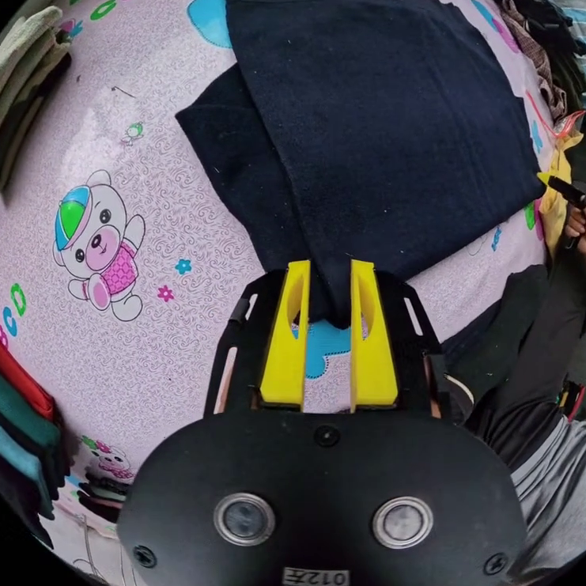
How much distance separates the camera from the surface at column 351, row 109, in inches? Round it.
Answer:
8
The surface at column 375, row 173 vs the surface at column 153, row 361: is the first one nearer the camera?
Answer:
yes
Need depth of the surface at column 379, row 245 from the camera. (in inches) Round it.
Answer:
10
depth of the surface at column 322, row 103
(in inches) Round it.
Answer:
8
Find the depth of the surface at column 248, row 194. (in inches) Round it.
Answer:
8
